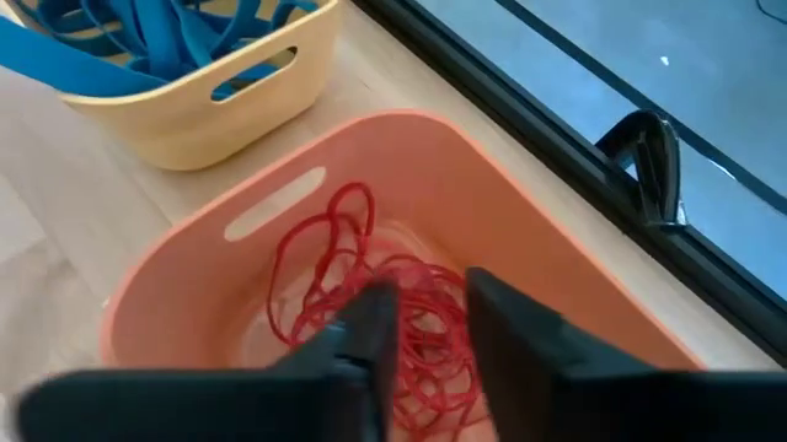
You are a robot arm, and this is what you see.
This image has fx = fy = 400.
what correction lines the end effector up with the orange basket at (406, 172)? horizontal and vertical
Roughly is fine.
0 cm to the left / 1 cm up
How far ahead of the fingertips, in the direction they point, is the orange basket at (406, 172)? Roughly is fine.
about 9 cm
